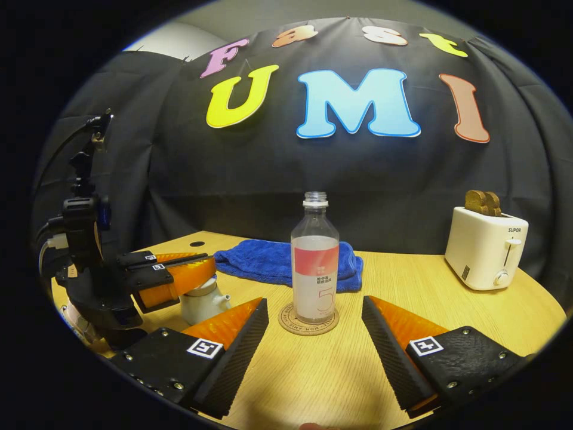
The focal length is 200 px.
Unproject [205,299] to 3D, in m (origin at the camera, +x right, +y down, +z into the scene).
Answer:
(-0.105, 0.116, 0.202)

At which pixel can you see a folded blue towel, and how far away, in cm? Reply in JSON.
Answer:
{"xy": [270, 263], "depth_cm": 37.9}

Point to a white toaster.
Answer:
(482, 248)

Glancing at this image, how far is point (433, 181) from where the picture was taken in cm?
37.1

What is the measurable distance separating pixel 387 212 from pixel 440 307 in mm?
307

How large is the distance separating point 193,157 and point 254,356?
790mm

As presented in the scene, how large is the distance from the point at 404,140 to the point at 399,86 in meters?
0.21

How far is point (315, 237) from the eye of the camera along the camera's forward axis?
0.20 m

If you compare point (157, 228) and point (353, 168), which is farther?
point (157, 228)

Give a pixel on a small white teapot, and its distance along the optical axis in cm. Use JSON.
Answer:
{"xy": [202, 304], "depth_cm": 19.9}

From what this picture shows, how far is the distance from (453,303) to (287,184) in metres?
0.53

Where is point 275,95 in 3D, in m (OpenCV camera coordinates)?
(-0.054, -0.451, 0.527)

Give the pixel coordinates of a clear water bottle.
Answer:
(315, 263)

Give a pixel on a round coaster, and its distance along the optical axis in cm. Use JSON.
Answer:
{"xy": [289, 322], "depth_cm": 22.3}

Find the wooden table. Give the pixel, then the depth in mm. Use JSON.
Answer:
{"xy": [407, 280], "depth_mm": 297}

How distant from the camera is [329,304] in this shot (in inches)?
8.40

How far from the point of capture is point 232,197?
2.183 feet

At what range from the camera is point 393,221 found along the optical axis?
438 millimetres

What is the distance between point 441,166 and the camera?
0.35 m

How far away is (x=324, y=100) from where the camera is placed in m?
0.46

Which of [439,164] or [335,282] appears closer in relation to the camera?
[335,282]

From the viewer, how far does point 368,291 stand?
0.28 meters
